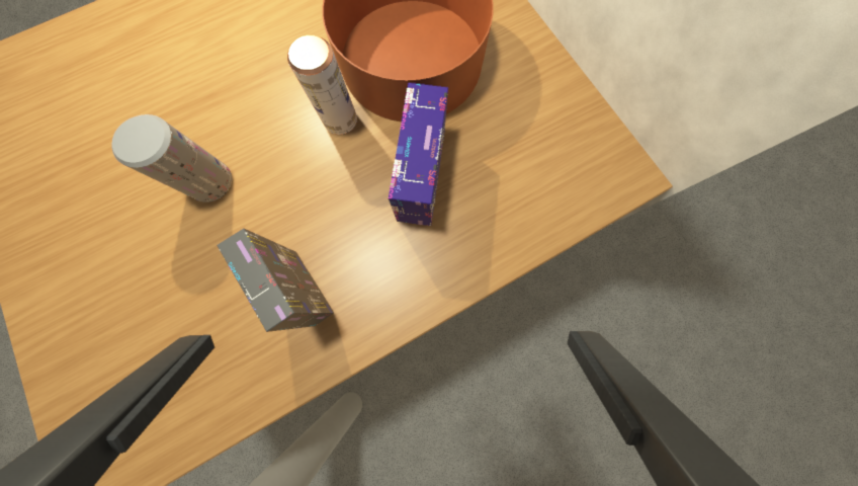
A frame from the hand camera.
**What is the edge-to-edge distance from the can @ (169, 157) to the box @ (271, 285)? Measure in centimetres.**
13.4 cm

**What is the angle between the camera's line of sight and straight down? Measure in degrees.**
12 deg

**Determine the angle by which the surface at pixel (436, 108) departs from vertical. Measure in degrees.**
90 deg

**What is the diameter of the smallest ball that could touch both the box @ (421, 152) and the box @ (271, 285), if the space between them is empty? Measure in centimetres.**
14.1 cm

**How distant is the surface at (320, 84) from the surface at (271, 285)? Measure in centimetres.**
24.2 cm

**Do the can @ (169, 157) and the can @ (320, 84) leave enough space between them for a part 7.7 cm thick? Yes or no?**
yes

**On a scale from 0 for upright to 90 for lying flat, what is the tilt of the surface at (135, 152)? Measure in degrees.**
90 deg

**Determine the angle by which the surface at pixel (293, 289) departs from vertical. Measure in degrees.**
0 deg

